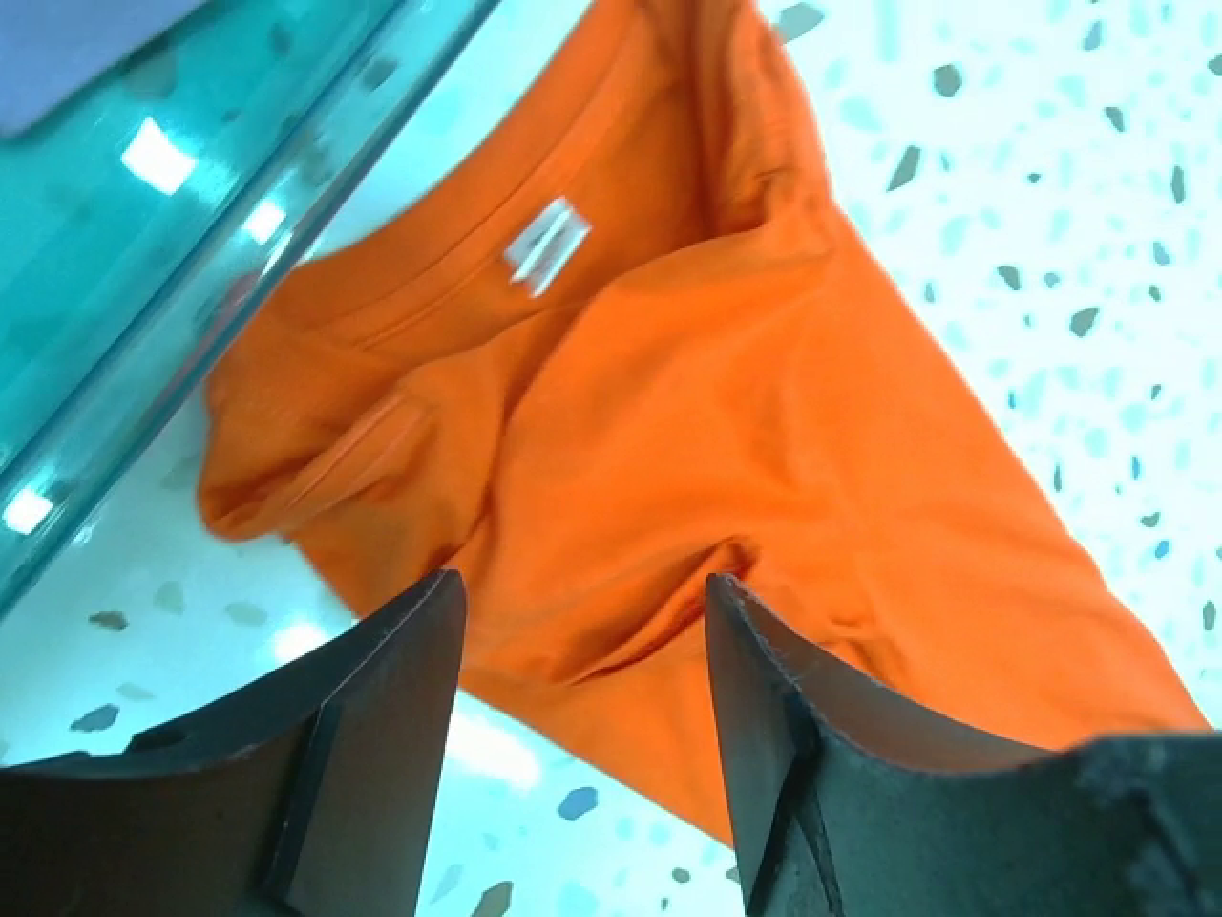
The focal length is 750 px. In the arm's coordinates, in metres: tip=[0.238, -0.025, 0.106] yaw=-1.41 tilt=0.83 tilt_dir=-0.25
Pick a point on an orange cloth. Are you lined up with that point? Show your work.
Orange cloth: at (722, 396)
Where the gripper would land if lowered vertically: (483, 523)
Error right in the picture ≈ 0.088 m
Error up in the picture ≈ 0.037 m
Picture right, in the arm's axes = (cos(yaw), sin(yaw)) = (cos(-1.41), sin(-1.41)) = (0.160, -0.987)
Picture up, in the arm's axes = (-sin(yaw), cos(yaw)) = (0.987, 0.160)
Move = error right * picture right + error up * picture up = 0.088 * (0.160, -0.987) + 0.037 * (0.987, 0.160) = (0.051, -0.081) m
Target = tip + move = (0.238, -0.025) + (0.051, -0.081) = (0.289, -0.106) m
Length of the move = sqrt(0.051^2 + (-0.081)^2) = 0.096 m
Lined up (within 0.02 m)? 0.096 >= 0.02, so no
